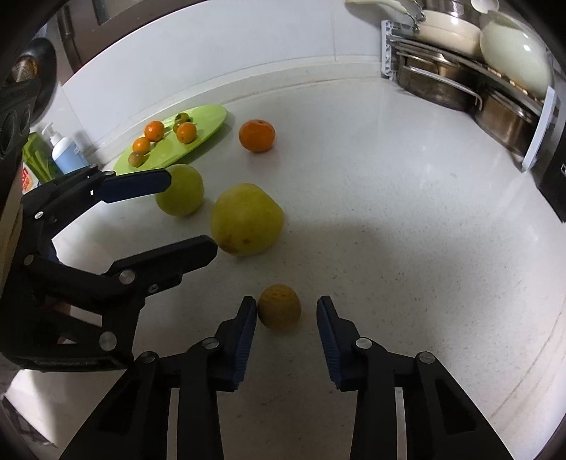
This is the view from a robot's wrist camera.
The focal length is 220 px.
distance from camera to the small dull-orange fruit near (279, 307)? Spell it out.
Eleven centimetres.
distance from camera to the flat lime-green plate near (209, 122)? Spell it out.
Thirty centimetres.
distance from camera to the spot at pixel (450, 368)? Spell it out.
Nine centimetres.
